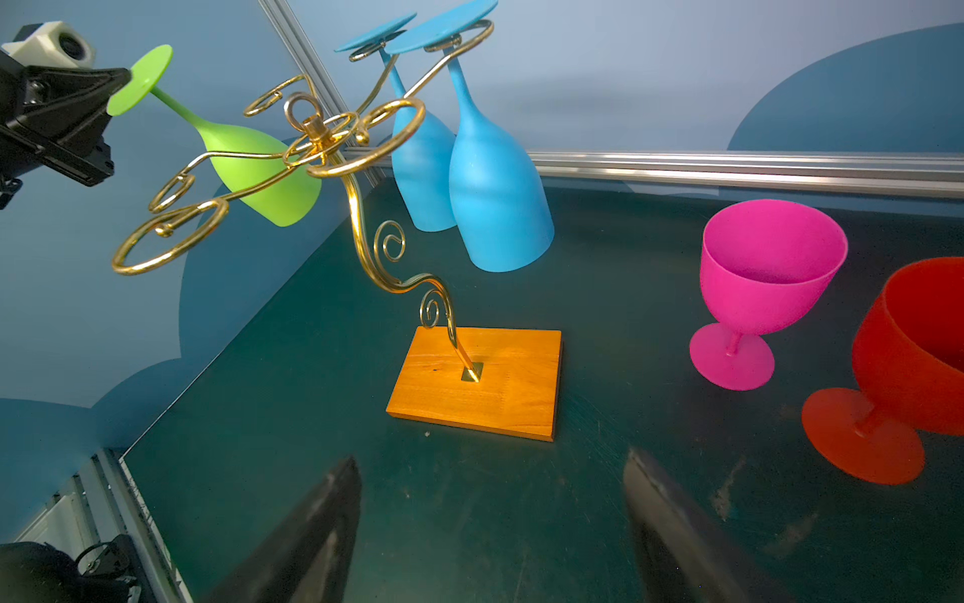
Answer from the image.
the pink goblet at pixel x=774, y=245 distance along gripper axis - 203 millimetres.
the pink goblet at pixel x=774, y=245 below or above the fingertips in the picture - Above.
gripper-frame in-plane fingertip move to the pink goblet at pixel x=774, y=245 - 249 millimetres right; 20 millimetres down.
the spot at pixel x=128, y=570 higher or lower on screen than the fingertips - Lower.
